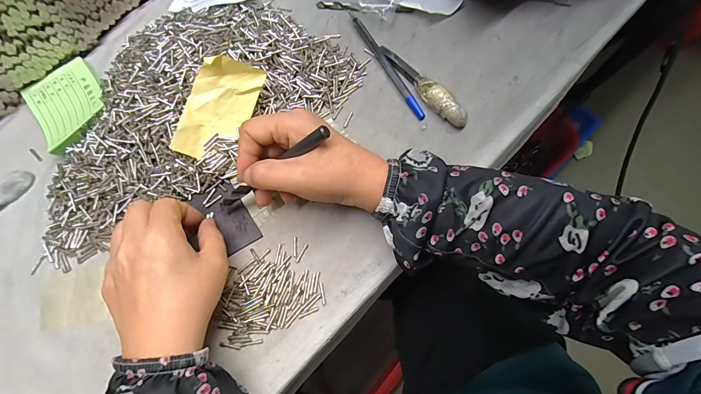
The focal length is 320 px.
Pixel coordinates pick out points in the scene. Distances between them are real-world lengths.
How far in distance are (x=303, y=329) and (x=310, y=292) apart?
28 millimetres

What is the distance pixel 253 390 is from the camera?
0.798ft

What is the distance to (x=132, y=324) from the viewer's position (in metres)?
0.21

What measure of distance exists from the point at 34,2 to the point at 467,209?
16.36 inches

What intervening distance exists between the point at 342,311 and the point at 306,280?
0.04 metres

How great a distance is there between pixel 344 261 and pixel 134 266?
0.15 meters

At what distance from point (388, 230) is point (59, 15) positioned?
37.0 cm

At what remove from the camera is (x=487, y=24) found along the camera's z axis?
12.97 inches

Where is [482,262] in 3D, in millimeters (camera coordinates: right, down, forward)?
(99, 49, 241)

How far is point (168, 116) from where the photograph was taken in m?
0.29

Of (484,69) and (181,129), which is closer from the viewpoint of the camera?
(181,129)

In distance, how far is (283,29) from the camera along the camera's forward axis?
32.6cm

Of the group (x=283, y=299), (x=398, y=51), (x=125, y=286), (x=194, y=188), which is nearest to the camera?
(x=125, y=286)

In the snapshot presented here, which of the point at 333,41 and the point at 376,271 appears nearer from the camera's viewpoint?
the point at 376,271

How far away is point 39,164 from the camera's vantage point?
0.31m

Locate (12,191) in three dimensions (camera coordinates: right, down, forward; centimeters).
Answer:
(-30.9, -0.5, 29.8)

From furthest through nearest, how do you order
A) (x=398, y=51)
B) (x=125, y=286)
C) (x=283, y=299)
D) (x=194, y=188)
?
1. (x=398, y=51)
2. (x=194, y=188)
3. (x=283, y=299)
4. (x=125, y=286)

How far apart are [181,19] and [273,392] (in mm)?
355

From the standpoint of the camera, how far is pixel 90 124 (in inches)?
11.58

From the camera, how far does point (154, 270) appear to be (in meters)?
0.21

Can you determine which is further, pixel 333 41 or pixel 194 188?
pixel 333 41

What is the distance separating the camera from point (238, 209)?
286 millimetres

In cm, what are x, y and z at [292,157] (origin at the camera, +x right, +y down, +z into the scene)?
(-4.0, -2.7, 22.5)
